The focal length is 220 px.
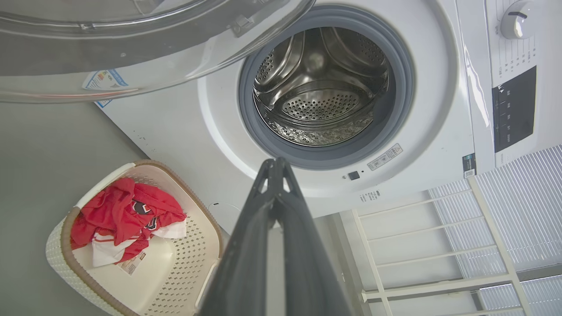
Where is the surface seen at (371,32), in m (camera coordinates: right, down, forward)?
(0.156, -0.201, 0.358)

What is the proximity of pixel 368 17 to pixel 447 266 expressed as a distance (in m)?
1.95

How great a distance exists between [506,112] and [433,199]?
1.54m

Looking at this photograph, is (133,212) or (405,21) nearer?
(405,21)

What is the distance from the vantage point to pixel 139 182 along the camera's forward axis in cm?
44.9

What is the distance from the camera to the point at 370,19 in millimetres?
352

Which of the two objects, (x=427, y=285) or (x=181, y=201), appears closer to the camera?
(x=181, y=201)

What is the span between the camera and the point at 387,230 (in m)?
1.79

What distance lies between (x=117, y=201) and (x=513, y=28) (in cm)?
71.7

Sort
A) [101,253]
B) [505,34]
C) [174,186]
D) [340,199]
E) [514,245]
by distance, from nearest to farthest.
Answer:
[505,34]
[101,253]
[174,186]
[340,199]
[514,245]

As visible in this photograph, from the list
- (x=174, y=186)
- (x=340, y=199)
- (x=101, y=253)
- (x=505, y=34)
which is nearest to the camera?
(x=505, y=34)

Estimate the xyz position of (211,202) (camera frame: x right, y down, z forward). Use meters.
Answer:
(-0.200, 0.148, 0.641)

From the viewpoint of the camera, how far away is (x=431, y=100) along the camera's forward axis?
0.40 m

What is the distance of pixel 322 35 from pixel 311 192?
19.57 inches

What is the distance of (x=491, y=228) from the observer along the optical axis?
144.0cm

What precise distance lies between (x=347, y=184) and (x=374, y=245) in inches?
62.96

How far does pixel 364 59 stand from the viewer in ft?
2.30

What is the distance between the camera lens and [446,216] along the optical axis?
159.2 centimetres

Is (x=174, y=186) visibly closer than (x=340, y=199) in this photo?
Yes

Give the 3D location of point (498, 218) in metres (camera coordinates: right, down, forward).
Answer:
(1.551, 0.465, 1.444)

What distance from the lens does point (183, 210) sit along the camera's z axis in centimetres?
51.7

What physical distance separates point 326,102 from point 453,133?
1.539ft

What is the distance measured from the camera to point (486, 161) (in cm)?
45.1
